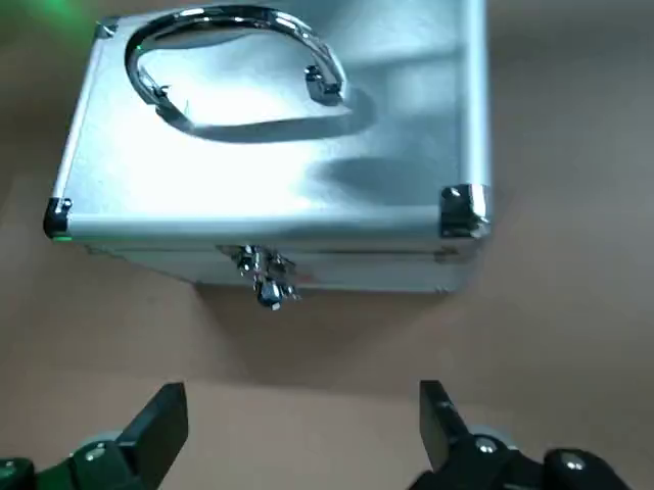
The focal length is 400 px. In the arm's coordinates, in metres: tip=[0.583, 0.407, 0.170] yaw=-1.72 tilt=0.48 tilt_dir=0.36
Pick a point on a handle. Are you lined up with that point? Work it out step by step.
Handle: pixel (191, 28)
Spot straight below the gripper: (370, 376)
Gap right in the image ≈ -0.048 m
Gap up in the image ≈ 0.160 m
Image right, in the arm's axes = (cos(yaw), sin(yaw)) = (cos(-1.72), sin(-1.72)) = (-0.149, -0.989)
Image up, in the arm's axes = (-sin(yaw), cos(yaw)) = (0.989, -0.149)
Move = gap right × image right + gap up × image up = -0.048 × (-0.149, -0.989) + 0.160 × (0.989, -0.149) = (0.165, 0.024) m
New position = tip + move = (0.583, 0.407) + (0.165, 0.024) = (0.748, 0.431) m
Length of the move = √(0.165² + 0.024²) = 0.167 m
Lined up (within 0.02 m)? 0.167 ≥ 0.02, so no
